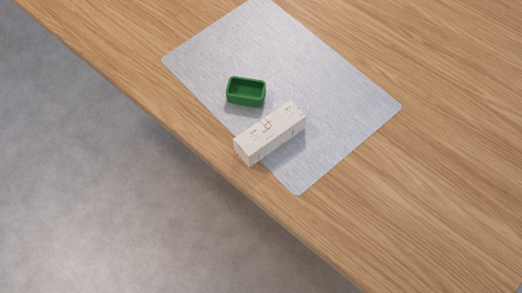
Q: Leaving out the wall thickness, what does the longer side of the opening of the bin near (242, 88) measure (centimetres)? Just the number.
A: 6.9
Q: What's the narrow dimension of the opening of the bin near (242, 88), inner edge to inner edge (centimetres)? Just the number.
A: 4.0
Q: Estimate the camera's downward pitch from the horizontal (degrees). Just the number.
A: 62
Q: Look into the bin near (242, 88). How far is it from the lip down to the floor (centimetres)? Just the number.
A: 2.4
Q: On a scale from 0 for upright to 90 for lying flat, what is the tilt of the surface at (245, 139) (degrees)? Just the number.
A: 90
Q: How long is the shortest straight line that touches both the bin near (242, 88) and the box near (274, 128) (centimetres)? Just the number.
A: 4.6
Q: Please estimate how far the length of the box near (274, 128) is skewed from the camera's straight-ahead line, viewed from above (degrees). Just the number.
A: 51
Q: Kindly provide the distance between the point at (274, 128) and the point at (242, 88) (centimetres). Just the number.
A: 14.4
